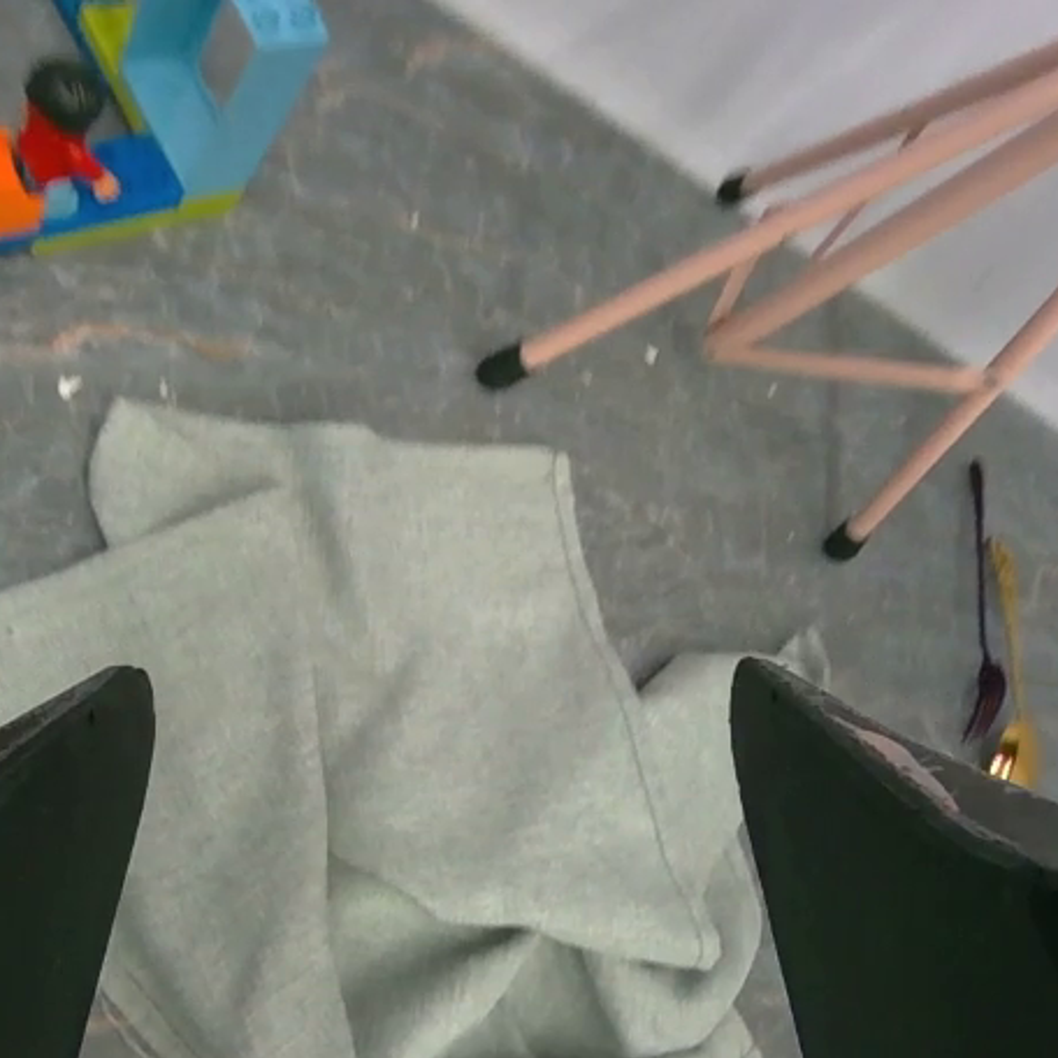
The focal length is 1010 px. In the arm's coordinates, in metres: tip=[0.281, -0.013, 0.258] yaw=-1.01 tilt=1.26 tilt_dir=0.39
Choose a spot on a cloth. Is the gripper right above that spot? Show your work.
Cloth: at (437, 926)
Going straight down, the gripper lands at: (100, 815)
Offset right in the image ≈ 0.140 m
Offset up in the image ≈ -0.039 m
Image right, in the arm's axes = (cos(yaw), sin(yaw)) = (cos(-1.01), sin(-1.01)) = (0.532, -0.847)
Image up, in the arm's axes = (-sin(yaw), cos(yaw)) = (0.847, 0.532)
Move = offset right * image right + offset up * image up = 0.140 * (0.532, -0.847) + (-0.039) * (0.847, 0.532) = (0.041, -0.139) m
New position = tip + move = (0.281, -0.013) + (0.041, -0.139) = (0.322, -0.152) m
Length of the move = sqrt(0.041^2 + (-0.139)^2) = 0.145 m
Lined up (within 0.02 m)? 0.145 >= 0.02, so no
